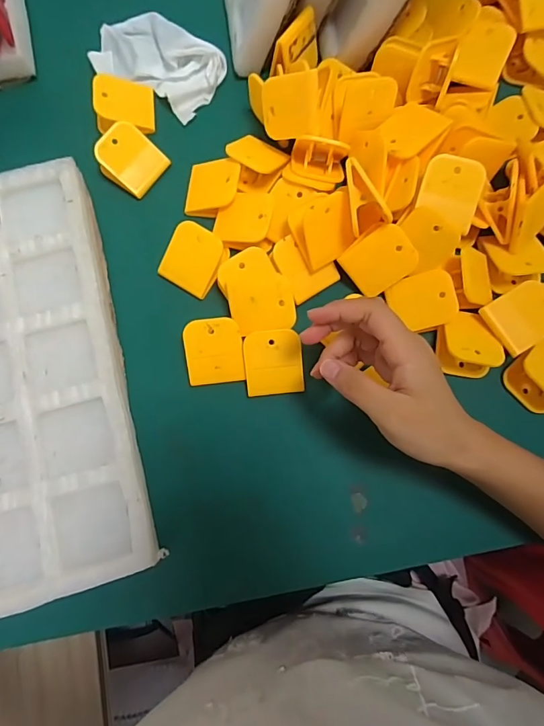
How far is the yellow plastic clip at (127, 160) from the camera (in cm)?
39.3
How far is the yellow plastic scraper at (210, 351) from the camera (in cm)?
35.4
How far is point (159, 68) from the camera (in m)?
0.409
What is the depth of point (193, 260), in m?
0.361
